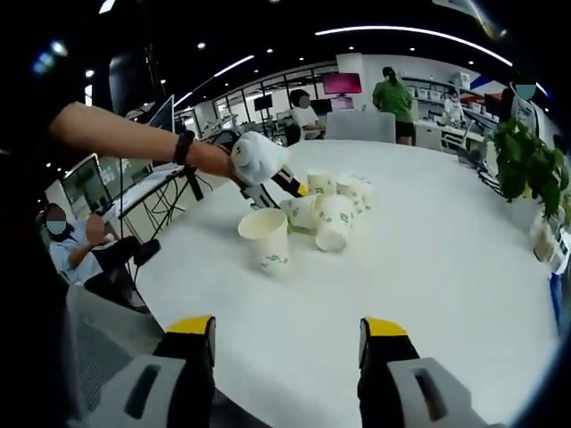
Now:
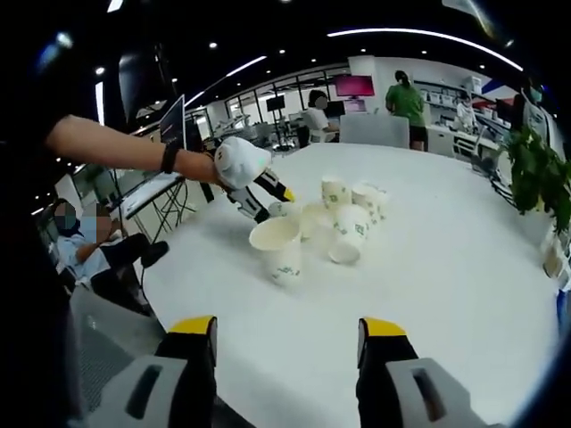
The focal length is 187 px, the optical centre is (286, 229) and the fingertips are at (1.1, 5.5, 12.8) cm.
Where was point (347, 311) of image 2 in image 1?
[334, 301]
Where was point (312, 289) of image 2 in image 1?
[300, 278]
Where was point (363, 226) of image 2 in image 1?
[348, 215]
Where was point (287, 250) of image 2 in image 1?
[275, 238]
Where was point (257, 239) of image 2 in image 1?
[245, 228]
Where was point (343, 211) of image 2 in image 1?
[328, 201]
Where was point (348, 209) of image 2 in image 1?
[333, 200]
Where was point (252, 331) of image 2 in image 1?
[244, 321]
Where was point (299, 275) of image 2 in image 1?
[287, 263]
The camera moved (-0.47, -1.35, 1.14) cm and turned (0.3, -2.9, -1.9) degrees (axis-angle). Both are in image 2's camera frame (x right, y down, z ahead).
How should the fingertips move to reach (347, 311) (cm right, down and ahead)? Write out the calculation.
Match in image 1: (334, 301)
Lens distortion: too large to triangulate
Estimated depth ≈ 22.9 cm
Right of the camera ≈ 8.3 cm
Down from the camera ≈ 11.3 cm
From the fingertips = (right, down, depth) − fingertips = (8.3, 11.3, 22.9) − (1.1, 5.5, 12.8) = (7.2, 5.8, 10.1) cm
Between the fingers? no
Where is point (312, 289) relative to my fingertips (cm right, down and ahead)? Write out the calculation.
Match in image 1: (300, 278)
Lens distortion: too large to triangulate
Estimated depth ≈ 27.2 cm
Right of the camera ≈ 3.9 cm
Down from the camera ≈ 9.1 cm
From the fingertips = (right, down, depth) − fingertips = (3.9, 9.1, 27.2) − (1.1, 5.5, 12.8) = (2.8, 3.6, 14.4) cm
Between the fingers? no
